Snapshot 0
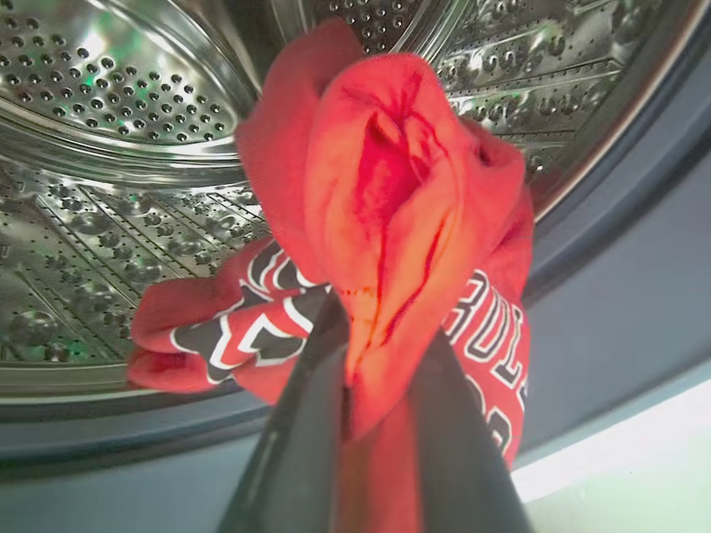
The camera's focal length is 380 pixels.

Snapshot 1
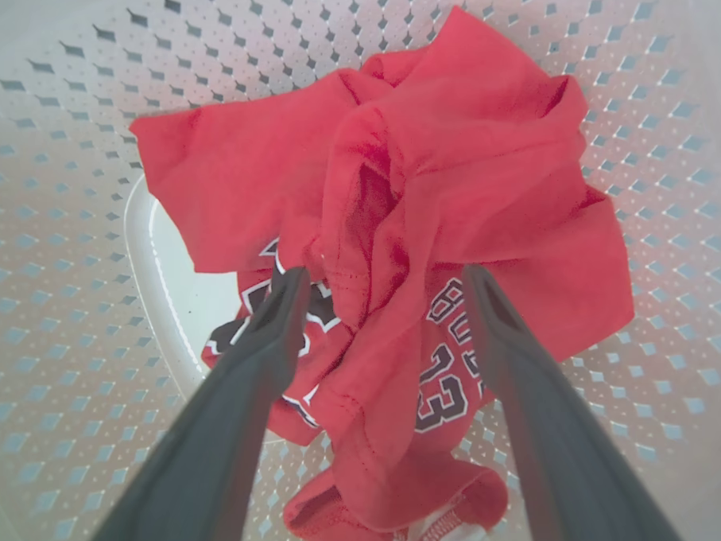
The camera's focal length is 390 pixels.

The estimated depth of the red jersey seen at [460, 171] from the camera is 15.5 cm.
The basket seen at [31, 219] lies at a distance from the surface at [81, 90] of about 5.8 cm.
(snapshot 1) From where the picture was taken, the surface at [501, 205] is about 16.3 cm away.
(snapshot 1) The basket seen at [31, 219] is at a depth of 17.0 cm.
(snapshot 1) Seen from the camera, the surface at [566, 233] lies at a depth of 17.5 cm.
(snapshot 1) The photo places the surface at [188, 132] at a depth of 18.7 cm.
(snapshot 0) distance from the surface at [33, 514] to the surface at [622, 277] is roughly 23.4 cm
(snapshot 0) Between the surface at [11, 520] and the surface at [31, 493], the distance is 1.0 cm.
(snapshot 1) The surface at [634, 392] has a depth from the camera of 17.8 cm.
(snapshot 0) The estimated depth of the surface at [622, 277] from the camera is 15.2 cm.
